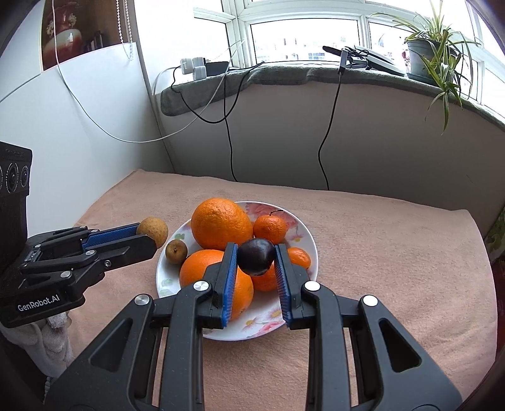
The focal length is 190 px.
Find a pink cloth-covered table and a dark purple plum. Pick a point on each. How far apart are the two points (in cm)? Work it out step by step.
Pink cloth-covered table: pixel (394, 254), depth ≈ 19.1 cm
Dark purple plum: pixel (255, 257), depth ≈ 10.9 cm
Offset across the image ≈ 18.0 cm
Depth offset = 19.1 - 10.9 = 8.2 cm
Distance = √(offset across the image² + depth offset²) = √(18.0² + 8.2²) = 19.8 cm
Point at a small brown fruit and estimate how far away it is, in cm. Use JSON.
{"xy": [175, 252], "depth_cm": 19.7}
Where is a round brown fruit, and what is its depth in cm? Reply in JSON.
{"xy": [153, 230], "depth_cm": 12.9}
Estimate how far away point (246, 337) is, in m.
0.130
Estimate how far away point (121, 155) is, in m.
0.444
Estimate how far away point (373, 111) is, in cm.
30.1
